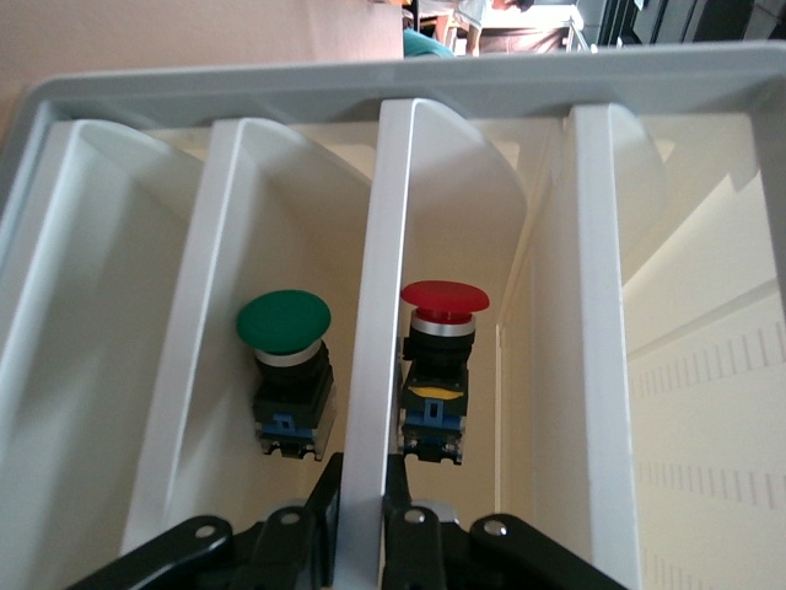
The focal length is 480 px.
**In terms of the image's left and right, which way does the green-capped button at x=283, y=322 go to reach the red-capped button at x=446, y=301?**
Right.

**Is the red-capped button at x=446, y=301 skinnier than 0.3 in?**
No.

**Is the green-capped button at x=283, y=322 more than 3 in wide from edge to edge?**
No.

